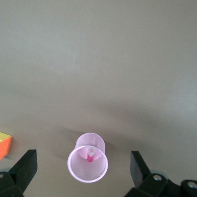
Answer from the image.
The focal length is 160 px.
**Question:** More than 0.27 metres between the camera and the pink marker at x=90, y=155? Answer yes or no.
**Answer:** Yes

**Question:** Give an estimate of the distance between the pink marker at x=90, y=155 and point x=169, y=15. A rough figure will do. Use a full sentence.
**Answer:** The straight-line distance between the pink marker at x=90, y=155 and point x=169, y=15 is 0.42 metres.

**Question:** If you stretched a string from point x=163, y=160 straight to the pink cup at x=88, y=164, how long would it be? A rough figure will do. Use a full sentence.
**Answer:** The Euclidean distance from point x=163, y=160 to the pink cup at x=88, y=164 measures 0.22 metres.

